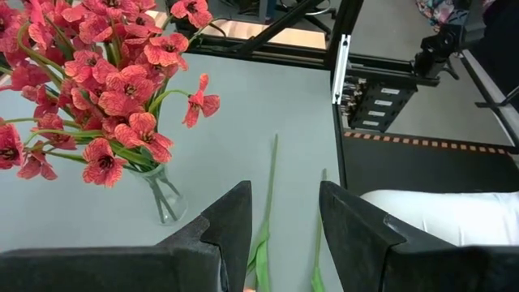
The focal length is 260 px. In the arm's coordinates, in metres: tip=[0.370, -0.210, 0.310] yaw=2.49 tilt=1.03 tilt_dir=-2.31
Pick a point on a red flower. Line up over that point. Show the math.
Red flower: at (103, 169)
Spot straight below the gripper: below the picture
Error right in the picture ≈ -0.110 m
Error up in the picture ≈ 0.045 m
Picture right, in the arm's axes = (cos(yaw), sin(yaw)) = (cos(2.49), sin(2.49)) = (-0.795, 0.606)
Picture up, in the arm's axes = (-sin(yaw), cos(yaw)) = (-0.606, -0.795)
Move = error right × picture right + error up × picture up = -0.110 × (-0.795, 0.606) + 0.045 × (-0.606, -0.795) = (0.060, -0.102) m
Target = tip + move = (0.370, -0.210) + (0.060, -0.102) = (0.430, -0.312) m
Distance to move = √(0.060² + (-0.102)²) = 0.118 m
Already lined up (within 0.02 m)? 0.118 ≥ 0.02, so no
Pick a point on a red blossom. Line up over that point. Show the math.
Red blossom: at (206, 102)
Spot straight below the gripper: below the picture
Error right in the picture ≈ -0.044 m
Error up in the picture ≈ 0.083 m
Picture right, in the arm's axes = (cos(yaw), sin(yaw)) = (cos(2.49), sin(2.49)) = (-0.795, 0.606)
Picture up, in the arm's axes = (-sin(yaw), cos(yaw)) = (-0.606, -0.795)
Move = error right × picture right + error up × picture up = -0.044 × (-0.795, 0.606) + 0.083 × (-0.606, -0.795) = (-0.015, -0.093) m
Target = tip + move = (0.370, -0.210) + (-0.015, -0.093) = (0.355, -0.303) m
Distance to move = √((-0.015)² + (-0.093)²) = 0.094 m
Already lined up (within 0.02 m)? 0.094 ≥ 0.02, so no
